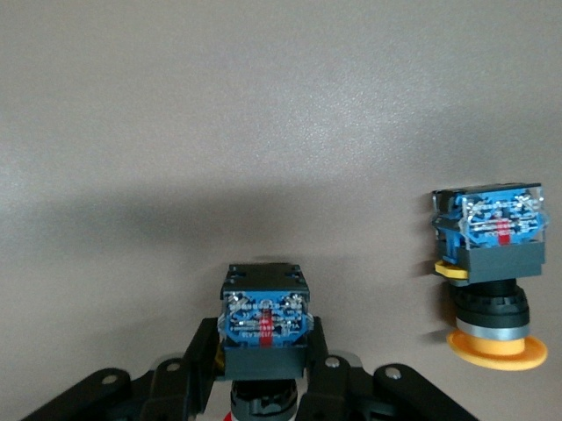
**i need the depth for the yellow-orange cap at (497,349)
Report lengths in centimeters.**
14.1 centimeters

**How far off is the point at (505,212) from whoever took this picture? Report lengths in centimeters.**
13.5 centimeters

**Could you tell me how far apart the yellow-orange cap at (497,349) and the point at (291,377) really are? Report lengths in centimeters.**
8.7 centimeters

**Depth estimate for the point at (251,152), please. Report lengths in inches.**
6.1 inches

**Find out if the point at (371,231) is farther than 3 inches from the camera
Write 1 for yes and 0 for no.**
1

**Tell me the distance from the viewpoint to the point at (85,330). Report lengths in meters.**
0.163 meters

